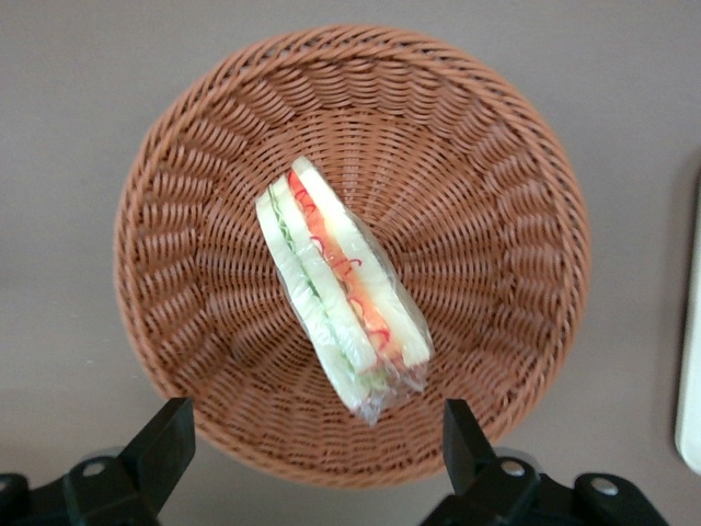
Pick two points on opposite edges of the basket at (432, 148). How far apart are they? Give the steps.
True size: about 28.6 cm
Edge pixels: (187, 91), (517, 421)
Size in the image = sqrt((517 - 187)^2 + (421 - 91)^2) = 467 px
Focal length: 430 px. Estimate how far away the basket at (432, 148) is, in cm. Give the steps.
Distance from the camera = focal length * true size / size in the image = 430 * 28.6 / 467 = 26.3 cm
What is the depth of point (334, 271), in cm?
22.2
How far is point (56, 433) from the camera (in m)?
0.347
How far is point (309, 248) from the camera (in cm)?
23.3
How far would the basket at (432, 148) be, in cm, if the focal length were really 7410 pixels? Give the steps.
Distance from the camera = focal length * true size / size in the image = 7410 * 28.6 / 467 = 453.8 cm
